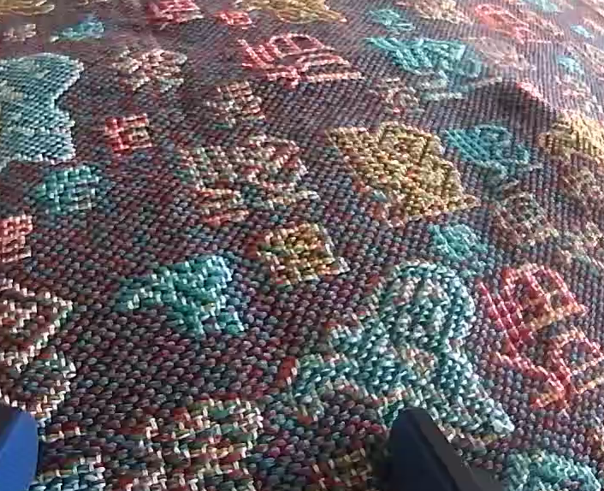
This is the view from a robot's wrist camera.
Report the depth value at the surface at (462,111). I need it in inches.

Measured from the camera, the surface at (462,111) is 8.5 inches away.

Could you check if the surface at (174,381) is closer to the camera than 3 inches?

No

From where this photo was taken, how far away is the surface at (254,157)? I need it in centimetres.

The surface at (254,157) is at a depth of 17.8 centimetres.

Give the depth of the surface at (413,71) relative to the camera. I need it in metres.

Seen from the camera, the surface at (413,71) lies at a depth of 0.231 metres.

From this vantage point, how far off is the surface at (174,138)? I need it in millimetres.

From where the picture was taken, the surface at (174,138) is about 181 millimetres away.

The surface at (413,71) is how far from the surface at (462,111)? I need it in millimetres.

distance from the surface at (462,111) to the surface at (413,71) is roughly 31 millimetres

